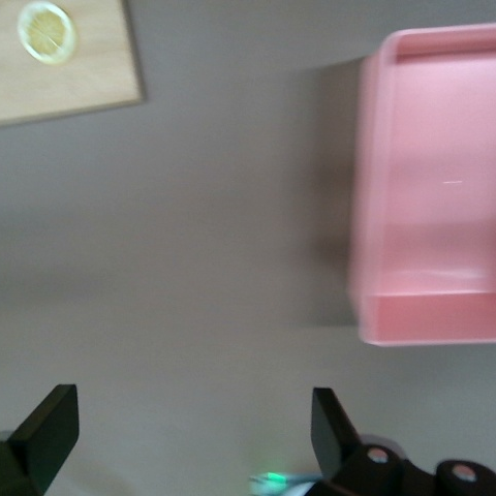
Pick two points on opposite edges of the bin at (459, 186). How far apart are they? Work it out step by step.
Physical span: about 32.4 cm
Edges: (451, 27), (451, 343)
Apparent span = 343 - 27 = 316 px
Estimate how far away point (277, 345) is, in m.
0.57
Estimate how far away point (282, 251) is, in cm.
52.5
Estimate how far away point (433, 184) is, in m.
0.49
